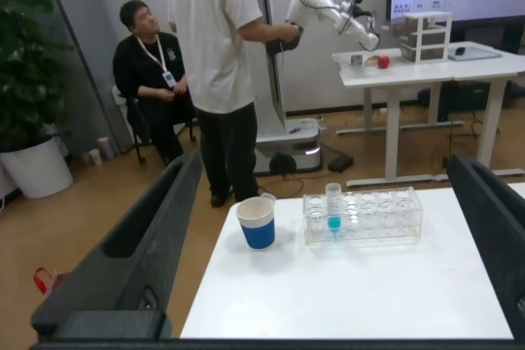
gripper opening for the blue-and-white paper cup at x=257, y=209	6.5cm.
the blue-and-white paper cup at x=257, y=209 tip-to-tip length	10.4cm.
measured depth of the blue-and-white paper cup at x=257, y=209	65.6cm.
